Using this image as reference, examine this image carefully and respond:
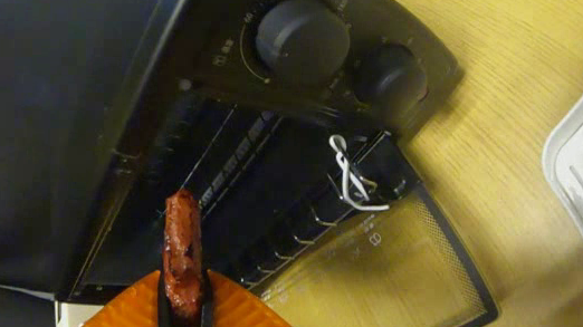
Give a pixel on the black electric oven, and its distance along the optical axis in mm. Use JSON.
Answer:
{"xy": [242, 53], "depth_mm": 129}

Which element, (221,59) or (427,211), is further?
(427,211)

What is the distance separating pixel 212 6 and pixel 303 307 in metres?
0.257

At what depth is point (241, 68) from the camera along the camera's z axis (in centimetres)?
13.5

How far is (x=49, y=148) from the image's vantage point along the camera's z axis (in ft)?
1.521

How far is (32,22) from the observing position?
0.309 metres

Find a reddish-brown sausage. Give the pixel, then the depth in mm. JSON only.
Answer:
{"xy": [183, 248], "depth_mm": 119}

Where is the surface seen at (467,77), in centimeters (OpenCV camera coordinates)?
(12.1, -5.7, 21.1)

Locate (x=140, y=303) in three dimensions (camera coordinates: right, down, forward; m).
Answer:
(-0.047, 0.055, 0.105)

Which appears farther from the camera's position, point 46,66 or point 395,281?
point 46,66

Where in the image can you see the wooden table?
(533, 41)

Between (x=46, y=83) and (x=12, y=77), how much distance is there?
50 millimetres

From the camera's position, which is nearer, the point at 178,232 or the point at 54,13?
the point at 178,232

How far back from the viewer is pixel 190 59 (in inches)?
4.78

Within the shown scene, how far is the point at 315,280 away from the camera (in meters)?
0.272

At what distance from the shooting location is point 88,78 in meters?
0.399

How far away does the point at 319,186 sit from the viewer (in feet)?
0.772

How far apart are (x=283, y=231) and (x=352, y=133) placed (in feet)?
0.308

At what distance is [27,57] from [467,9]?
47.7cm

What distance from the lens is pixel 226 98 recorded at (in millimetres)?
146
